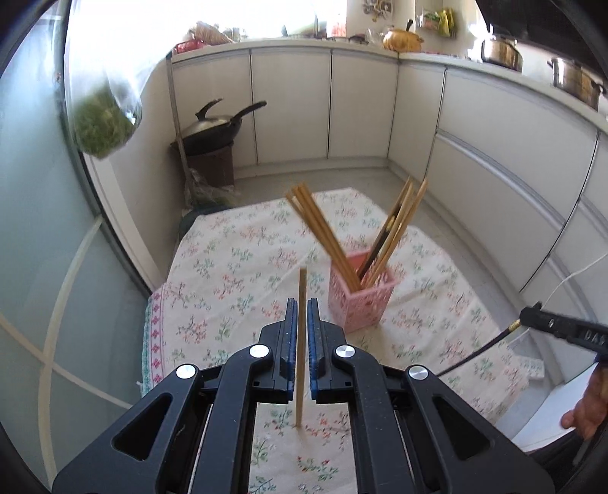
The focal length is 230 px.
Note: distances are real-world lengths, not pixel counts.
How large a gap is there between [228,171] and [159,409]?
42.35 inches

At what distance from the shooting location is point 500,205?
61.8 cm

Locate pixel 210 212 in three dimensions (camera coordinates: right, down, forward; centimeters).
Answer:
(-36.5, -14.2, 86.2)

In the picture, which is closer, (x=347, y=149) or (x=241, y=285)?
(x=241, y=285)

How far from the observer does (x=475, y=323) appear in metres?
0.332

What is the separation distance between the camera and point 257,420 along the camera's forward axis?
242 mm

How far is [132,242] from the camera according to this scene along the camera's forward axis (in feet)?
1.205

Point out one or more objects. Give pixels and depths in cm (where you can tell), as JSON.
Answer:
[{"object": "wooden chopstick", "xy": [301, 341]}, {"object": "wok", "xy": [213, 129], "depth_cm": 75.7}]

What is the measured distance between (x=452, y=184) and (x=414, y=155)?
1.038 feet

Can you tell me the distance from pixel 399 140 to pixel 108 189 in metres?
1.355

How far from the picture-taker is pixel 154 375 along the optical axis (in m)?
0.269

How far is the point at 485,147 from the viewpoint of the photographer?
622mm

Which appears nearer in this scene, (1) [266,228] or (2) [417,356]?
(2) [417,356]

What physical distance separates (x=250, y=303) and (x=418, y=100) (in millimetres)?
1195

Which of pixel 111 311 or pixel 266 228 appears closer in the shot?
pixel 111 311

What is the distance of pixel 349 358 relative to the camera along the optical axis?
0.074 m

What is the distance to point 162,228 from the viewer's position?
0.749m

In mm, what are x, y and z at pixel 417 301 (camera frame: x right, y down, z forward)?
(204, 96, 377)
